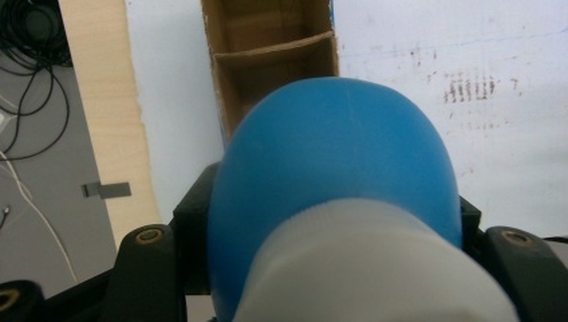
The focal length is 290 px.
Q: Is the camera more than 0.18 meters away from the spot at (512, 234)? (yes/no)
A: No.
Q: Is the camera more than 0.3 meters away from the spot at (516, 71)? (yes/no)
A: Yes.
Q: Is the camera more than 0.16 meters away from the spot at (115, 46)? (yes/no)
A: Yes.
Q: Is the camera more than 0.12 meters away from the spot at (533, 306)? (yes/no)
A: No.
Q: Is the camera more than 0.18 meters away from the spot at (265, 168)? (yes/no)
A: No.
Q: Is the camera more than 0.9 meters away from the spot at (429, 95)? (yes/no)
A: No.
